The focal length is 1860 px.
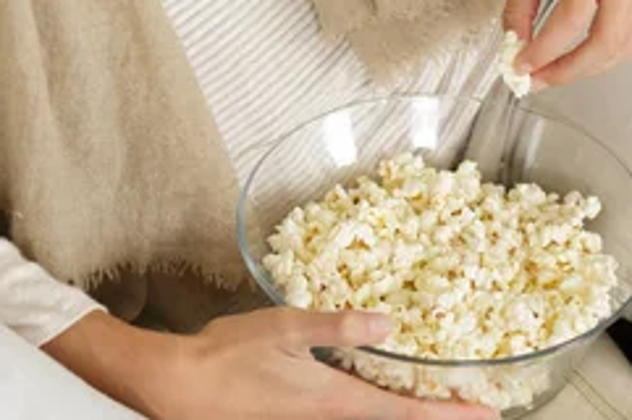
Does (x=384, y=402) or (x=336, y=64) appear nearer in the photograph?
(x=384, y=402)

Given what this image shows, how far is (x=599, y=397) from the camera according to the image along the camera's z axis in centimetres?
135

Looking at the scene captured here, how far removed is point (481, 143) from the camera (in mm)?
1478

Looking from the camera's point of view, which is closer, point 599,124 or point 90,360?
point 90,360

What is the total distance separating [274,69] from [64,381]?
1.28ft

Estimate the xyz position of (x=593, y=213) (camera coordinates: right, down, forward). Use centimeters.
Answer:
(21, 0, 138)

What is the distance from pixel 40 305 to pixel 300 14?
35 centimetres

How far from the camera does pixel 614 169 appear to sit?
1389 mm

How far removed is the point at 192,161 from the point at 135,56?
8 cm

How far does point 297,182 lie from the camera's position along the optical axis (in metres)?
1.41

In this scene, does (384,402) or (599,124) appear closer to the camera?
(384,402)

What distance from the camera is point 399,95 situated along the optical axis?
1.43 meters

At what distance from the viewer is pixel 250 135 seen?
143cm

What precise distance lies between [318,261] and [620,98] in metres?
0.34

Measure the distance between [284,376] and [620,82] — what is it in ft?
1.48

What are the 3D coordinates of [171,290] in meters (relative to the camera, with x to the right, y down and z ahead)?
(-0.11, 0.06, 1.45)

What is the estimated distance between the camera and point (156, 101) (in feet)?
4.44

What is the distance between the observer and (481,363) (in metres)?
1.19

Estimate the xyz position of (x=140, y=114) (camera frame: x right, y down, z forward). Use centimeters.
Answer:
(-13, -7, 136)

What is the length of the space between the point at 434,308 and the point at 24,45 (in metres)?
0.33

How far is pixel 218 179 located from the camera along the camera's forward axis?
137 cm
